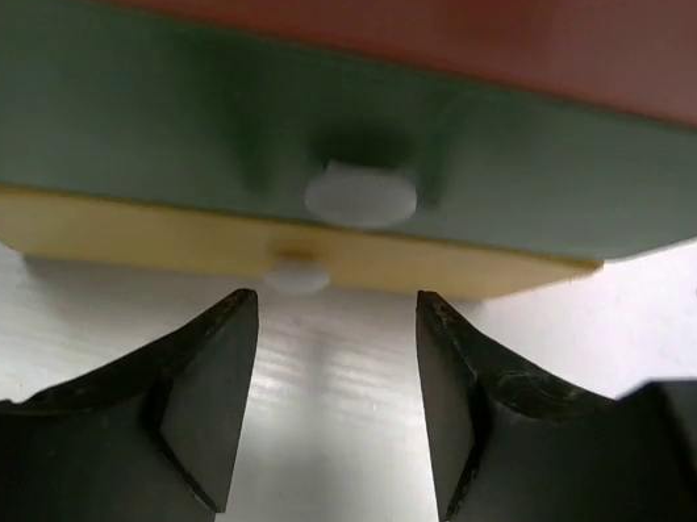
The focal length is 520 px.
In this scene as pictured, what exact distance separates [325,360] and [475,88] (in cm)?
15.4

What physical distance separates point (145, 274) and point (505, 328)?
6.01 inches

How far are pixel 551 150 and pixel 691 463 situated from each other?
59mm

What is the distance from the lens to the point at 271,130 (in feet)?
0.266

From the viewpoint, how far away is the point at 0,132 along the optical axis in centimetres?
8.7

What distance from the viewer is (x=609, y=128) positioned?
0.073 m

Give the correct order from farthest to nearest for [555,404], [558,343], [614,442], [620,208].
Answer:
[558,343], [620,208], [555,404], [614,442]

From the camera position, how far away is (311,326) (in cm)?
20.7

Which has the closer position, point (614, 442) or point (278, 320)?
point (614, 442)

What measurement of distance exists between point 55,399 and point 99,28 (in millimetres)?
49

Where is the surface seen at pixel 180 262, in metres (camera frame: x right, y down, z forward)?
(-0.058, 0.000, 0.180)

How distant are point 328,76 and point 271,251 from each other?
0.094 m

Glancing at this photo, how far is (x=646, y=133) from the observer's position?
2.93 inches

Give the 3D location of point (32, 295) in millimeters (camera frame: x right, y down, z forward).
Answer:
(-112, 12, 183)

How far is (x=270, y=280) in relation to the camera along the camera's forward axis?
0.166 metres

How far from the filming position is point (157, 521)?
0.079 meters

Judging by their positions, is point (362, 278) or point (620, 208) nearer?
point (620, 208)

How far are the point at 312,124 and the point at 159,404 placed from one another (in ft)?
0.156

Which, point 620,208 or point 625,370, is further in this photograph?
point 625,370

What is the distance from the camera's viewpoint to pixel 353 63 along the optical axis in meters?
0.063

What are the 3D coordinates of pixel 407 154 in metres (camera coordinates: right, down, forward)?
(0.010, -0.018, 0.086)

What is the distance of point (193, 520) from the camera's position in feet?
0.307

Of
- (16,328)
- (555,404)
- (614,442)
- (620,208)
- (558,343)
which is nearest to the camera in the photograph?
(614,442)
